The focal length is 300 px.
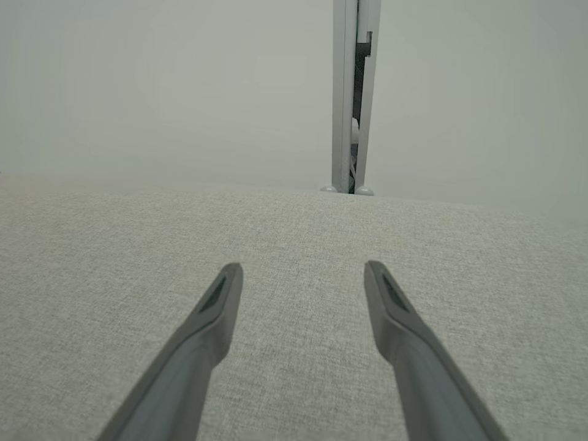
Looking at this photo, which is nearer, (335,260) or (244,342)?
(244,342)

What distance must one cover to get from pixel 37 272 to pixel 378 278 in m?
0.241

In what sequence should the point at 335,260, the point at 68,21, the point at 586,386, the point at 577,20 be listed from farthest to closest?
1. the point at 68,21
2. the point at 577,20
3. the point at 335,260
4. the point at 586,386

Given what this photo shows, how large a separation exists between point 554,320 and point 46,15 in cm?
85.0

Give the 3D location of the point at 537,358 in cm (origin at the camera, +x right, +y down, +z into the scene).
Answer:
(12.2, 6.9, 14.7)

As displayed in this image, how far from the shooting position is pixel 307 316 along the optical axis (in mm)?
172

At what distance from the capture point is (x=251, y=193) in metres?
0.326

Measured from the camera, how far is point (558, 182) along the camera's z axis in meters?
0.497

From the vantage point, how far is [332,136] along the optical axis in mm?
555

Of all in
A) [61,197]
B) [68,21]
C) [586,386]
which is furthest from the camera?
[68,21]

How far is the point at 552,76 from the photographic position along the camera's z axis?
0.423 meters

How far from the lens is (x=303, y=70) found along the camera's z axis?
19.90 inches

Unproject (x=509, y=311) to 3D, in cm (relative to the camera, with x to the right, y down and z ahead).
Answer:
(12.6, 5.3, 17.3)

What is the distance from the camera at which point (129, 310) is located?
18.0 centimetres

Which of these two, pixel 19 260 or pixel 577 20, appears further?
pixel 577 20

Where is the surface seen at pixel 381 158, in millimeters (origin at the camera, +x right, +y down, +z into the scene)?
(162, -114, 559)

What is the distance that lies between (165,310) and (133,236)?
0.097 metres

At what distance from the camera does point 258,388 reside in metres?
0.138

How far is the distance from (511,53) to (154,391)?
569mm

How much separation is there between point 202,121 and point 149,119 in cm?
12.1

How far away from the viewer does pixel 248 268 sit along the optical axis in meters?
0.209

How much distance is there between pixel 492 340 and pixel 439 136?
43.5cm

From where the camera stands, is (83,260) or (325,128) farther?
(325,128)
